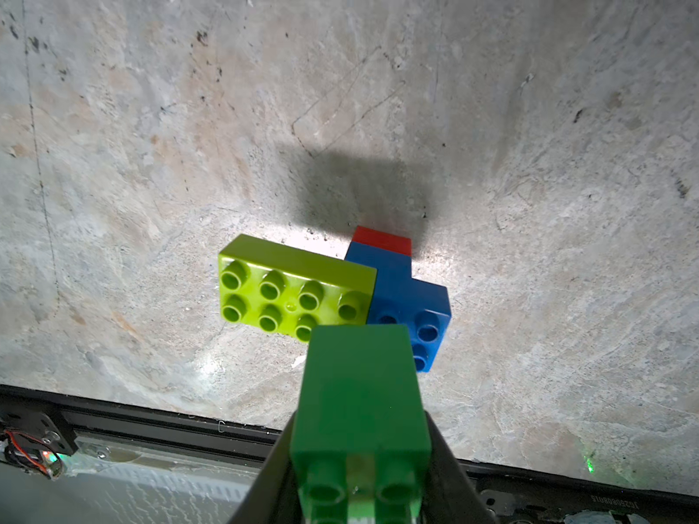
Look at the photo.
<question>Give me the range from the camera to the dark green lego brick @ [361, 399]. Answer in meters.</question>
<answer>It's 0.073 meters away.</answer>
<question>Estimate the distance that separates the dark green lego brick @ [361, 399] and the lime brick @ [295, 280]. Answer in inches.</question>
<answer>They're about 2.1 inches apart.</answer>
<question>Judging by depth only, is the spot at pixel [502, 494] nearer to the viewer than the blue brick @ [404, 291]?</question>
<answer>no</answer>
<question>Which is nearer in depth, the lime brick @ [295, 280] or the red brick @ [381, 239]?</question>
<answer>Closer: the lime brick</answer>
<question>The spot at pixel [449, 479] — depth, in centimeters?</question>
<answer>Its depth is about 6.5 centimeters.</answer>
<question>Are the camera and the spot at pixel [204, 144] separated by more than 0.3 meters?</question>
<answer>no</answer>
